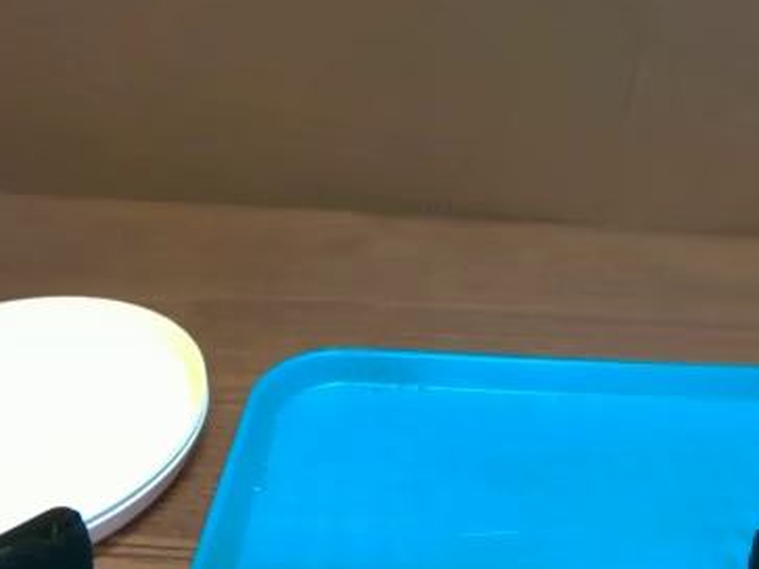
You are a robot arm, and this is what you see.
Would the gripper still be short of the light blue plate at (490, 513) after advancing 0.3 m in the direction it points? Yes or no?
No.

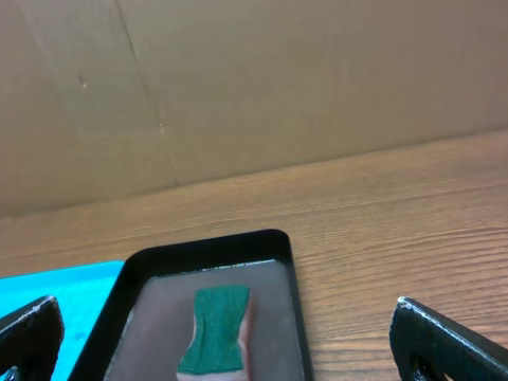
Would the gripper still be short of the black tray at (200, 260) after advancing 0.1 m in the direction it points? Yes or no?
Yes.

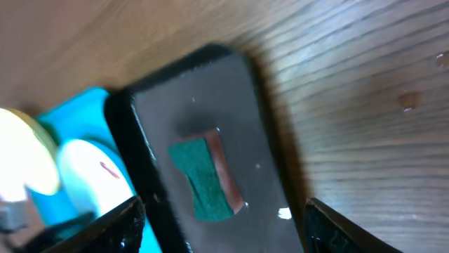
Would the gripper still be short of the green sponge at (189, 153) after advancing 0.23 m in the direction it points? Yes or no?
No.

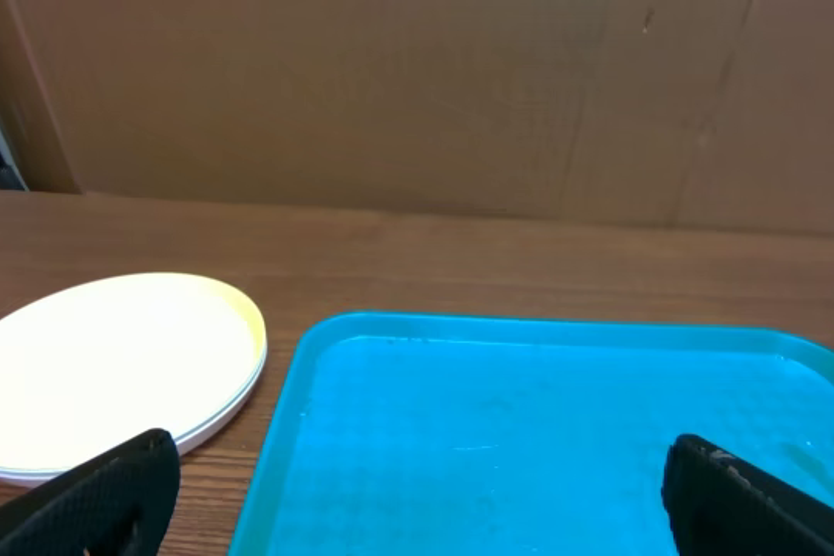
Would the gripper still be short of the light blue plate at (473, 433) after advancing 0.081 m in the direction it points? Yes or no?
Yes.

